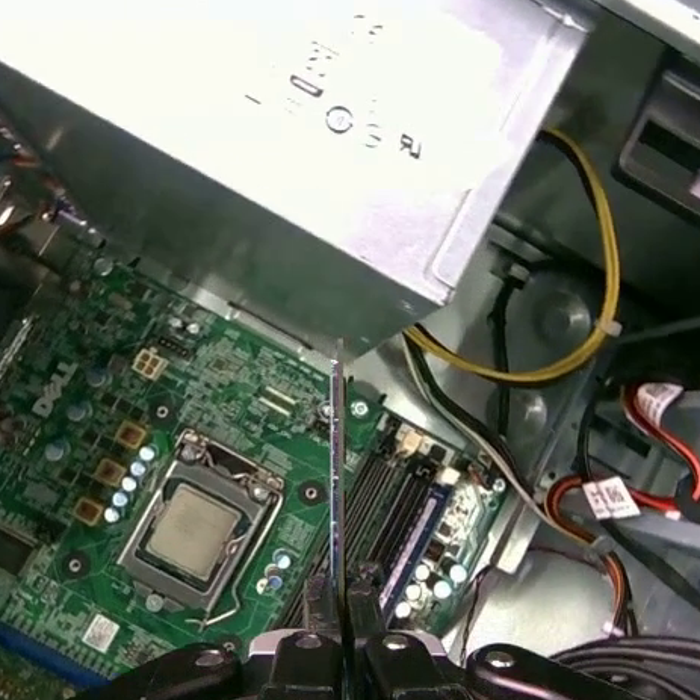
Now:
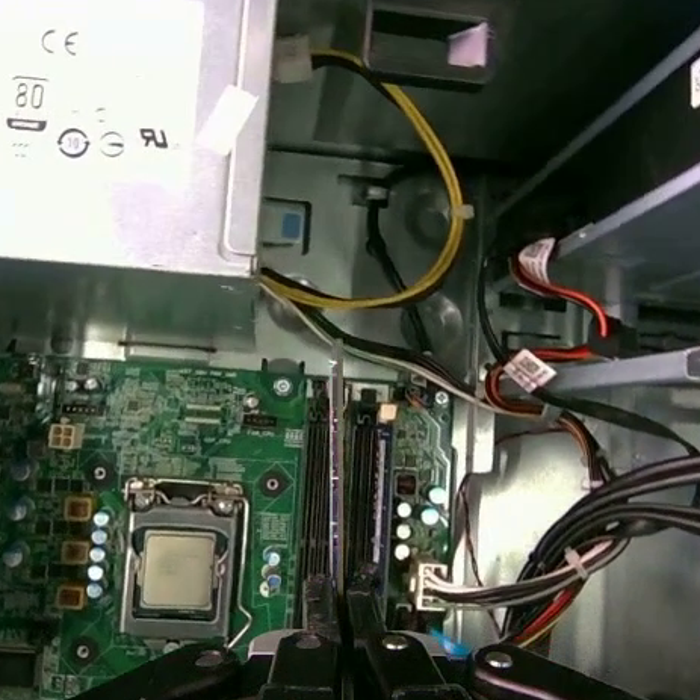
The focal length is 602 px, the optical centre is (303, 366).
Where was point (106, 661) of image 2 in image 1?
[91, 584]
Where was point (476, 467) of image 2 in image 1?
[501, 564]
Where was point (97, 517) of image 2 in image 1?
[143, 450]
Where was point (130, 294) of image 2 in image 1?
[306, 270]
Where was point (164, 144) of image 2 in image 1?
[416, 155]
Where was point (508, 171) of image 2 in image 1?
[648, 306]
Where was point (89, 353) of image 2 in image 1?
[200, 299]
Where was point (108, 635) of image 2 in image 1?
[103, 561]
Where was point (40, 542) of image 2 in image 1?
[81, 448]
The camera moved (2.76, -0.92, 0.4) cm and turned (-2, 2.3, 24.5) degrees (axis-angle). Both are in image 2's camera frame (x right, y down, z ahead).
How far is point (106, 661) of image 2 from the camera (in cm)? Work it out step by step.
Match in image 1: (91, 584)
Lens distortion: small
With the camera's turn undone = (91, 584) rotated by (2, -2.3, -24.5) degrees = (173, 636)
Disparity in x = 173 − 106 = 67 px
Pixels from centre = 173 − 303 = -130 px
Depth = (focal length × move right − pixels from centre × move ahead) ÷ disparity = (602 × 2.76 − (-130) × 0.4) ÷ 67 = (1661.52 − (-52)) ÷ 67 = 1713.52 ÷ 67 = 25.6 cm
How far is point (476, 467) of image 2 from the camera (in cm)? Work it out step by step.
Match in image 1: (501, 564)
Lens distortion: small
With the camera's turn undone = (501, 564) rotated by (2, -2.3, -24.5) degrees = (532, 447)
Disparity in x = 532 − 476 = 56 px
Pixels from centre = 532 − 303 = 229 px
Depth = (focal length × move right − pixels from centre × move ahead) ÷ disparity = (602 × 2.76 − 229 × 0.4) ÷ 56 = (1661.52 − 91.6) ÷ 56 = 1569.92 ÷ 56 = 28.0 cm
